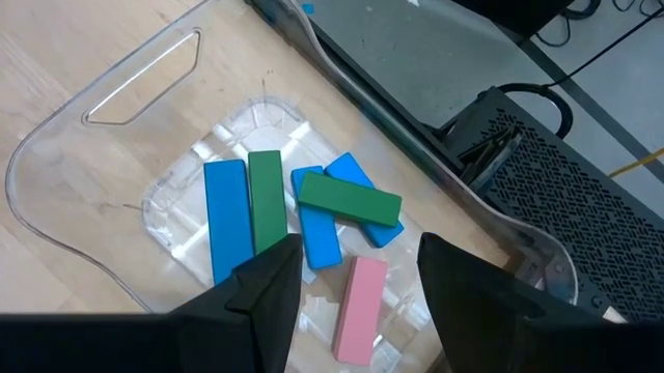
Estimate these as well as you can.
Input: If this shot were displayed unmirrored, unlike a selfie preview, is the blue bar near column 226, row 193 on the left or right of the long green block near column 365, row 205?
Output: left
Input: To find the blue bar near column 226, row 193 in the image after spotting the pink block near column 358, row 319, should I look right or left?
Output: left
